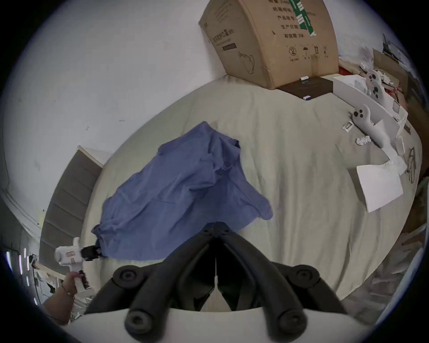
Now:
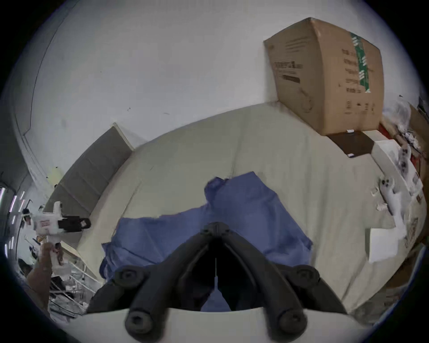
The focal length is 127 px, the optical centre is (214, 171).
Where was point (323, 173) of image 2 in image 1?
[276, 121]
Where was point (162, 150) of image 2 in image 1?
[124, 155]
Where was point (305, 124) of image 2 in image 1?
[252, 85]
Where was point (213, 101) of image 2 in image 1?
[162, 93]
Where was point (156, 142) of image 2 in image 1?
[120, 151]
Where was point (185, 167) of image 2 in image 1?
[140, 163]
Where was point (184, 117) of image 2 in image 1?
[140, 118]
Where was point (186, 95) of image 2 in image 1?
[135, 97]
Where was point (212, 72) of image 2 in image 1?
[154, 66]
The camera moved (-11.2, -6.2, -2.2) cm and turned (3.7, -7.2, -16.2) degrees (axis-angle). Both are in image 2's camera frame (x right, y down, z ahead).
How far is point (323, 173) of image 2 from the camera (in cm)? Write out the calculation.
Match in image 1: (276, 121)
Lens distortion: too large to triangulate
Depth ~ 29.5 cm
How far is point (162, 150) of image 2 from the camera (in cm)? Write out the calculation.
Match in image 1: (124, 155)
Lens distortion: too large to triangulate
Depth ~ 81.2 cm
